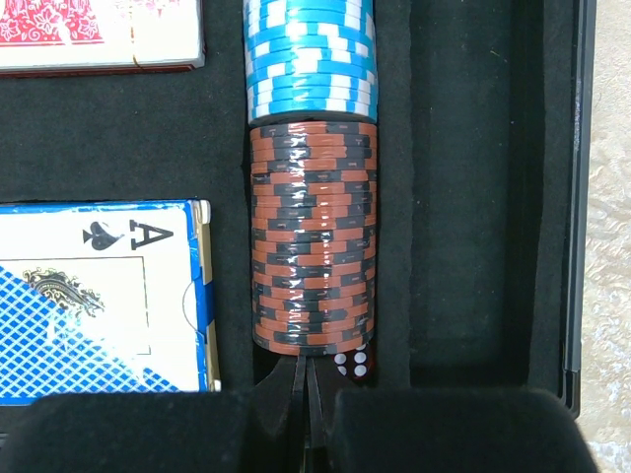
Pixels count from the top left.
(1) The spot at pixel column 283, row 337 — depth in m? Tell me briefly.
Solution: Close to 0.125 m.
(2) Camera distance of the spot at pixel column 160, row 52 in m? Tell me briefly.
Solution: 0.127 m.
(3) Give an estimate of the distance between the spot at pixel column 228, row 270 and the spot at pixel column 505, row 330. Use m. Tell me briefly.
Solution: Looks like 0.104 m.
(4) Based on this photo, what's the distance between the spot at pixel column 223, row 388 and the spot at pixel column 160, row 52 in m? Tell me briefly.
Solution: Around 0.108 m.
(5) Is the spot at pixel column 173, row 261 less than 0.3 m from the camera?
Solution: Yes
(6) Check whether the spot at pixel column 228, row 270 lies at a greater depth than the spot at pixel column 505, row 330.
Solution: No
(7) In this photo, does the spot at pixel column 1, row 189 lie less than 0.2 m from the point the shot was taken from?
Solution: Yes
